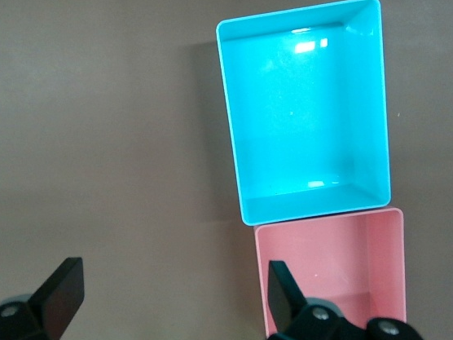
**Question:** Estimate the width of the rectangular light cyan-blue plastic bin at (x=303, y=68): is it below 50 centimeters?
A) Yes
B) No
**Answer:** A)

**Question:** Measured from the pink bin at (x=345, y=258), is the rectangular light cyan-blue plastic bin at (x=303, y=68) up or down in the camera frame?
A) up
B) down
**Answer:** A)

